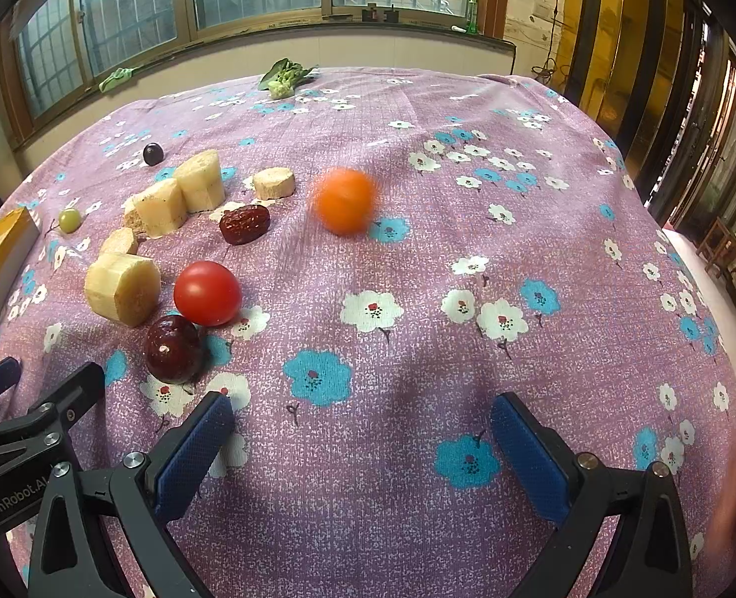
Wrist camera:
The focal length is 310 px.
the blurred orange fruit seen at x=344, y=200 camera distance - 152 mm
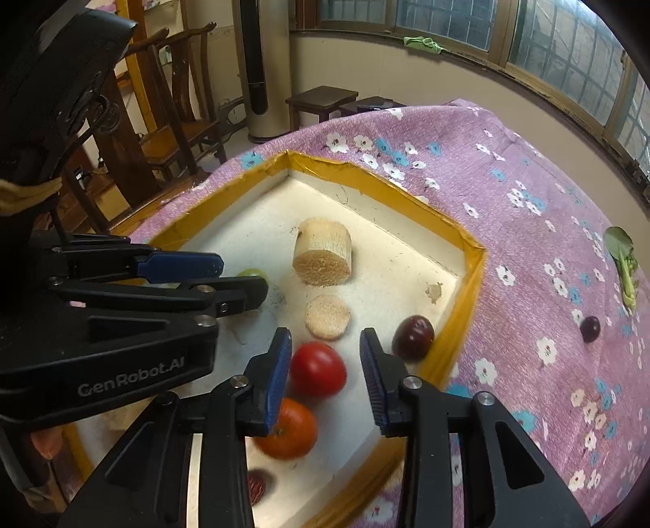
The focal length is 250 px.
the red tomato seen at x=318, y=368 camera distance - 121 mm
